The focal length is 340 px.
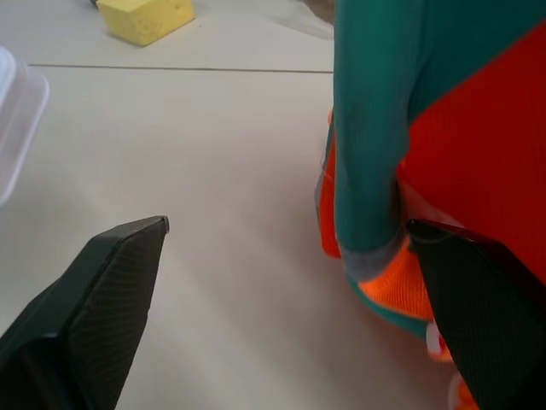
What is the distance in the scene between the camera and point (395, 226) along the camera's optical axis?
0.325 ft

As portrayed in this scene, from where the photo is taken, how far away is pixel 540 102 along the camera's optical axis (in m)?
0.067

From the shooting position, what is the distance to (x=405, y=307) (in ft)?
0.351

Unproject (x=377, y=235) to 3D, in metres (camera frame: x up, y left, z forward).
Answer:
(-0.009, -0.031, 0.097)

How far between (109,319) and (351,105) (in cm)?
6.4

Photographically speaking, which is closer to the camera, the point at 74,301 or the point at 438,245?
the point at 74,301

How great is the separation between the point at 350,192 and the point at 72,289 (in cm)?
6.2

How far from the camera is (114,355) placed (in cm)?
6.7

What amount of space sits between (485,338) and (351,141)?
4.9cm

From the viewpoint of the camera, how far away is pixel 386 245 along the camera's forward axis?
0.100m

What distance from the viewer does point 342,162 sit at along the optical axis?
7.7 centimetres

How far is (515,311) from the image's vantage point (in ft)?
0.197

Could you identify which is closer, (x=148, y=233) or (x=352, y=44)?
(x=352, y=44)

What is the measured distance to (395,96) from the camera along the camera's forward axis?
0.067m

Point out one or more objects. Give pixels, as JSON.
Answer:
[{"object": "backpack", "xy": [444, 128]}]

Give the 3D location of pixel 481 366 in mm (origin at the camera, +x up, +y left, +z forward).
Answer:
(-34, -45, 70)
